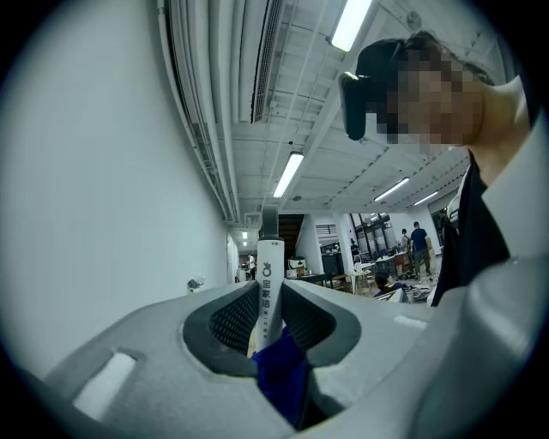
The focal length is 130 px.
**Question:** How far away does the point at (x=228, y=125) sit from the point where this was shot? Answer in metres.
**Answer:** I'd estimate 1.15 metres.

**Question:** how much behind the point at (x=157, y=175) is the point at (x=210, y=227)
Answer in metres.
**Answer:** Something like 1.61 metres.

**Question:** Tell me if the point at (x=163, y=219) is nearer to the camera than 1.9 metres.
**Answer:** yes

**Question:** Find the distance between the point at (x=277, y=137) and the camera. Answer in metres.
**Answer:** Depth: 1.73 metres.

